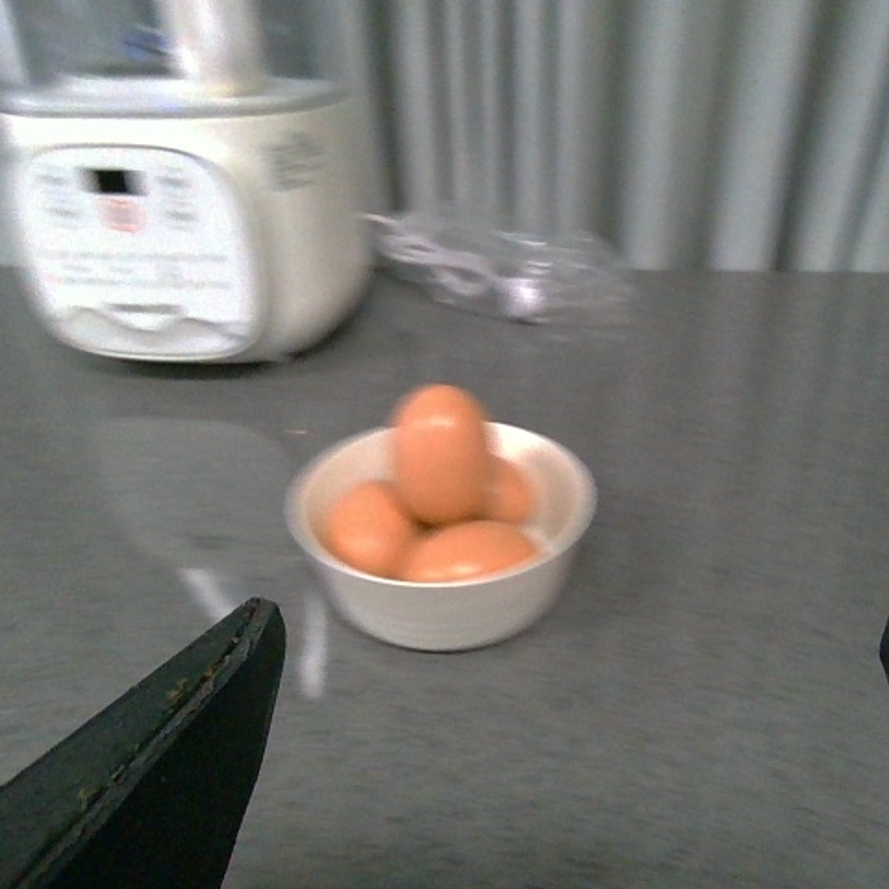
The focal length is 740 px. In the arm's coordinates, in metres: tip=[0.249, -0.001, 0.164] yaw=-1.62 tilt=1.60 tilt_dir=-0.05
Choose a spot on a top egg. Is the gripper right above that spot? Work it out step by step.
Top egg: at (439, 450)
Spot straight below the gripper: below the picture
Error right in the picture ≈ -0.038 m
Error up in the picture ≈ 0.174 m
Picture right, in the arm's axes = (cos(yaw), sin(yaw)) = (cos(-1.62), sin(-1.62)) = (-0.049, -0.999)
Picture up, in the arm's axes = (-sin(yaw), cos(yaw)) = (0.999, -0.049)
Move = error right · picture right + error up · picture up = -0.038 · (-0.049, -0.999) + 0.174 · (0.999, -0.049) = (0.176, 0.029) m
New position = tip + move = (0.249, -0.001) + (0.176, 0.029) = (0.425, 0.028) m
Length of the move = √(0.176² + 0.029²) = 0.178 m
Lined up (within 0.02 m)? 0.178 ≥ 0.02, so no
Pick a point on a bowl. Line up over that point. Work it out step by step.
Bowl: at (382, 608)
Spot straight below the gripper: below the picture
Error right in the picture ≈ -0.058 m
Error up in the picture ≈ 0.134 m
Picture right, in the arm's axes = (cos(yaw), sin(yaw)) = (cos(-1.62), sin(-1.62)) = (-0.049, -0.999)
Picture up, in the arm's axes = (-sin(yaw), cos(yaw)) = (0.999, -0.049)
Move = error right · picture right + error up · picture up = -0.058 · (-0.049, -0.999) + 0.134 · (0.999, -0.049) = (0.137, 0.051) m
New position = tip + move = (0.249, -0.001) + (0.137, 0.051) = (0.386, 0.050) m
Length of the move = √(0.137² + 0.051²) = 0.146 m
Lined up before the move (within 0.02 m)? 0.146 ≥ 0.02, so no
